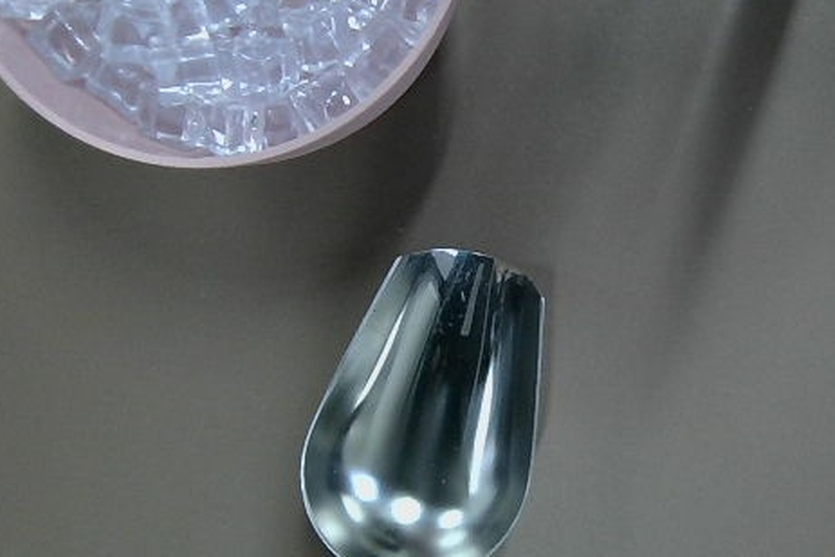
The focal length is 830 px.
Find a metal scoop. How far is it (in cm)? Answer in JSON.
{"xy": [430, 419], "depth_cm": 36.9}
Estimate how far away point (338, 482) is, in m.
0.361
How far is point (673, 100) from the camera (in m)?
0.392
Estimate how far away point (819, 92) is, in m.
0.390
